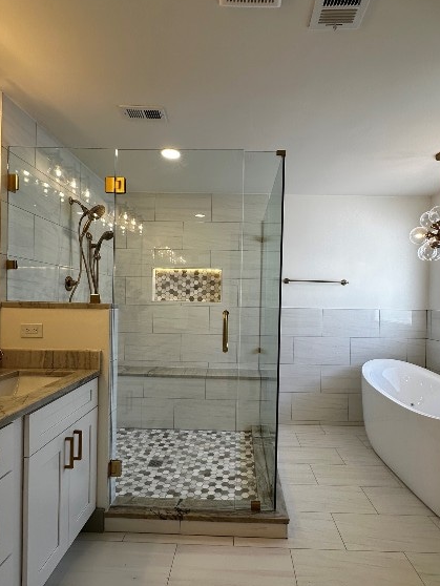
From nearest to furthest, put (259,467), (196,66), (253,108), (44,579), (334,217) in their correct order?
(44,579) < (196,66) < (253,108) < (259,467) < (334,217)

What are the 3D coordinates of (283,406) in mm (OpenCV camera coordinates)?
(709, 1279, 4132)

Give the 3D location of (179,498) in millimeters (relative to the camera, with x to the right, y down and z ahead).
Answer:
(-256, 1297, 2333)

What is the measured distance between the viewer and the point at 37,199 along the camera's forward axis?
2684mm

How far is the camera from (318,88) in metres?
2.09

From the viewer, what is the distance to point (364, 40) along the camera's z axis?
1698 mm

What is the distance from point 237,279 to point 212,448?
1.44 metres

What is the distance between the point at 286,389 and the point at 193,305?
1.60 meters

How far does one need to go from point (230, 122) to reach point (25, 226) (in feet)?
5.04

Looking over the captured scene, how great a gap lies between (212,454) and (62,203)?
234 centimetres

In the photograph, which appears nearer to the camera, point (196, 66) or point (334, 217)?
point (196, 66)

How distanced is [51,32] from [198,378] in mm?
2570

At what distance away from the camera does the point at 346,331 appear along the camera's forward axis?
4166 mm

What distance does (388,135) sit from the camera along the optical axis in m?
2.67

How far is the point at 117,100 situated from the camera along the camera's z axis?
2261 millimetres

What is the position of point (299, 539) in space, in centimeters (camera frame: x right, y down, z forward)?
(46, 143, 211)

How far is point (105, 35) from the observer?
1719mm

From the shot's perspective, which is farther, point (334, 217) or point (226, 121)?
point (334, 217)

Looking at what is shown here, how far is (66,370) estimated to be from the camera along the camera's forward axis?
2198 mm

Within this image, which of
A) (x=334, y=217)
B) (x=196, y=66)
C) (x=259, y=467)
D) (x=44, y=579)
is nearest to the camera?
(x=44, y=579)

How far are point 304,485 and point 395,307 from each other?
2364 millimetres

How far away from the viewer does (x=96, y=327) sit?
88.9 inches

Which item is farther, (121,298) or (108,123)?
(121,298)
